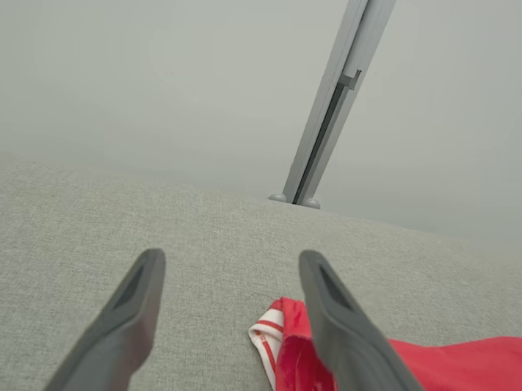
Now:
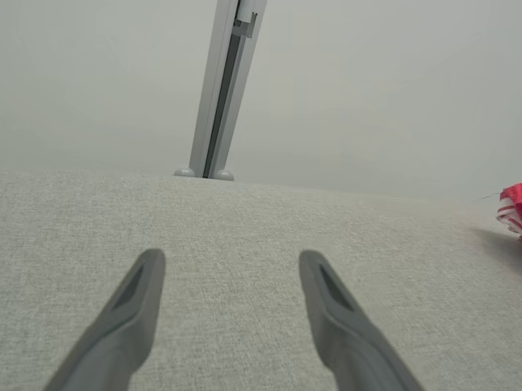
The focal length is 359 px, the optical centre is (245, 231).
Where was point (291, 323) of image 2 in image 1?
[375, 320]
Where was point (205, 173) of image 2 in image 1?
[295, 200]
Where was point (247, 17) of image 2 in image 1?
[351, 73]
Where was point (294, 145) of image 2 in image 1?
[379, 183]
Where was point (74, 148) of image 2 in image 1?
[194, 168]
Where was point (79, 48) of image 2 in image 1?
[213, 91]
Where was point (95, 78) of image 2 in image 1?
[220, 115]
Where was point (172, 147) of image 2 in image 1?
[272, 175]
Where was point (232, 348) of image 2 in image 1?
hidden
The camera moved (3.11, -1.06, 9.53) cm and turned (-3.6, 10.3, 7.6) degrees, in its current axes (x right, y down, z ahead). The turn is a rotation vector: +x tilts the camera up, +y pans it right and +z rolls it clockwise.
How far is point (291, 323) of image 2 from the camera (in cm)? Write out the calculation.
In image 1: (375, 320)
Lens distortion: small
Without the rotation = (375, 320) rotated by (3.6, -10.3, -7.6) degrees = (313, 280)
Shift in y = 280 − 323 = -43 px
Pixels from centre = 280 − 231 = 49 px
Depth = (focal length × move down − pixels from centre × move ahead) ÷ shift = (359 × (-1.06) − 49 × 9.53) ÷ (-43) = (-380.54 − 466.97) ÷ (-43) = -847.51 ÷ (-43) = 19.7 cm
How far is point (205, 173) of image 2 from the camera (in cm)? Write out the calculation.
In image 1: (295, 200)
Lens distortion: small
Without the rotation = (295, 200) rotated by (3.6, -10.3, -7.6) degrees = (224, 175)
Shift in x = 224 − 205 = 19 px
Pixels from centre = 224 − 245 = -21 px
Depth = (focal length × move right − pixels from centre × move ahead) ÷ shift = (359 × 3.11 − (-21) × 9.53) ÷ 19 = (1116.49 − (-200.13)) ÷ 19 = 1316.62 ÷ 19 = 69.3 cm
